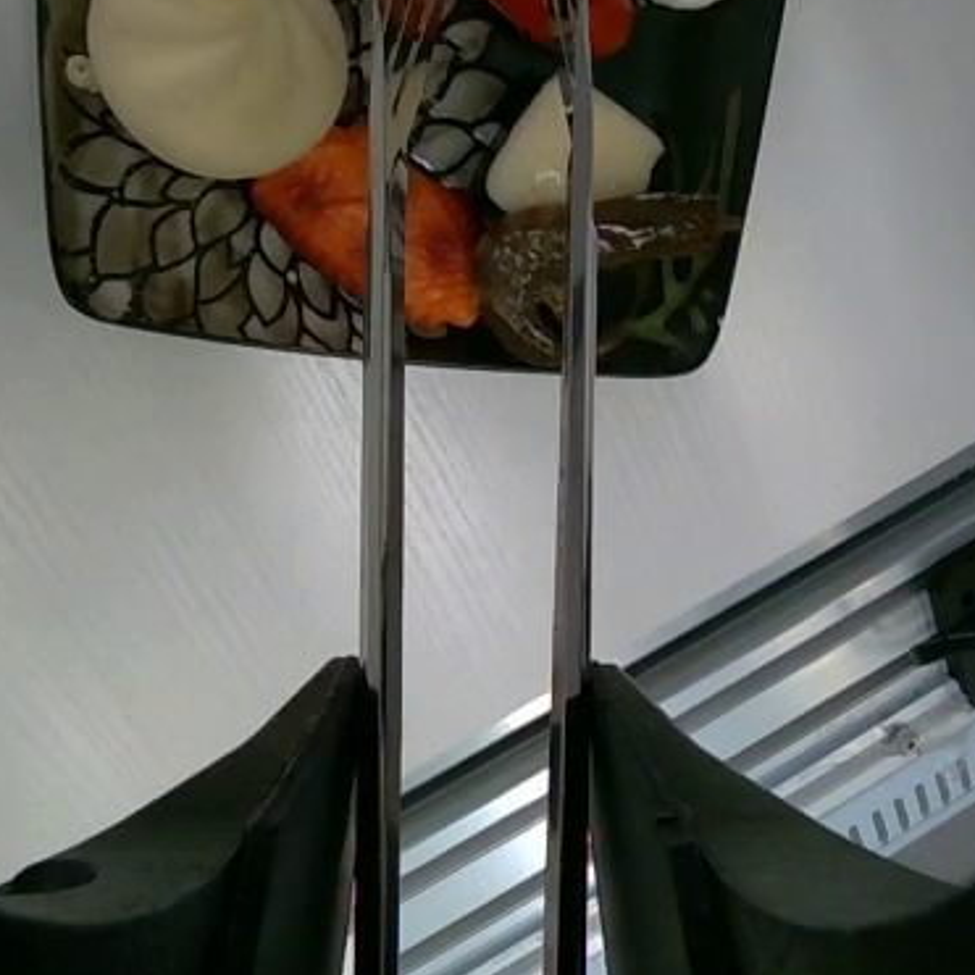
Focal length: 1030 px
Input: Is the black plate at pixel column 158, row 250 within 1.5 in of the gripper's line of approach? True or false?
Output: false
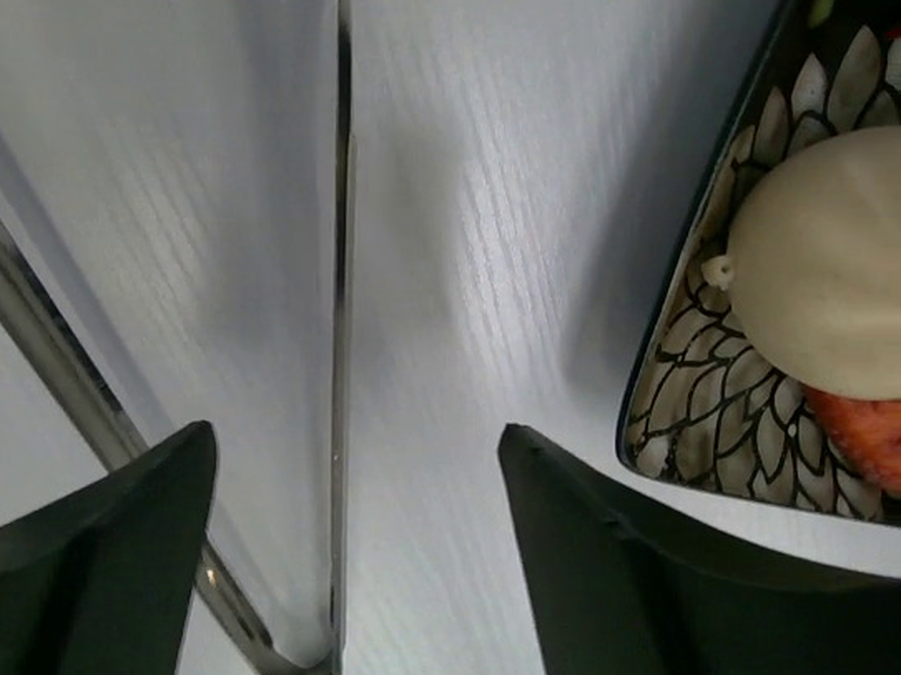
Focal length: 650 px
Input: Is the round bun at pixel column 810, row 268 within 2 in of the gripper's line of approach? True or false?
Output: false
